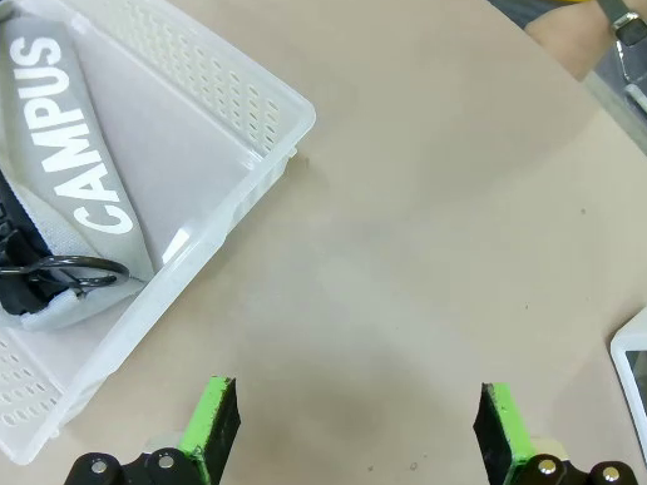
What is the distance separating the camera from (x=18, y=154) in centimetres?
23.9

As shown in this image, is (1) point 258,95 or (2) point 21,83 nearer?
(1) point 258,95

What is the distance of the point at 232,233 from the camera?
259 millimetres

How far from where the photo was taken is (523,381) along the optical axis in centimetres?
26.3

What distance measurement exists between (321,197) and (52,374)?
7.75 inches

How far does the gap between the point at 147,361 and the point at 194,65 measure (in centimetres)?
16.8

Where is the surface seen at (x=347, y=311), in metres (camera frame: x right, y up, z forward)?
(0.014, -0.040, 0.259)

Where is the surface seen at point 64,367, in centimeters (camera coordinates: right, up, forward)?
(-15.4, -7.4, 23.2)

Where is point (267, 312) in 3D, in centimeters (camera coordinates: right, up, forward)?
(-3.2, -4.0, 25.3)

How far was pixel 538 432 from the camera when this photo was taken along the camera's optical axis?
25.8 centimetres

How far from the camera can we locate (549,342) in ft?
0.884

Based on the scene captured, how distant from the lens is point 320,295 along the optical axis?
259 millimetres

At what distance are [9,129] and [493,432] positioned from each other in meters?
0.311

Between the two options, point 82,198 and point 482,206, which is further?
point 482,206

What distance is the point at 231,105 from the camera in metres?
0.241

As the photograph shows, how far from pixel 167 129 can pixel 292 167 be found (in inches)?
3.24

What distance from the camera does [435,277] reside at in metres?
0.268

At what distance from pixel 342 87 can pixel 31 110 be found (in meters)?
0.208

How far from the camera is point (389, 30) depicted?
11.75 inches

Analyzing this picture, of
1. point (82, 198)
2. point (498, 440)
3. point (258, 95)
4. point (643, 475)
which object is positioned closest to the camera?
point (498, 440)

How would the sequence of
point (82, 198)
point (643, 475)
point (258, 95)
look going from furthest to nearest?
point (643, 475), point (82, 198), point (258, 95)

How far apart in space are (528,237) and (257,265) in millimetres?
176

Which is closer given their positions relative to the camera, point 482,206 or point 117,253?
point 117,253
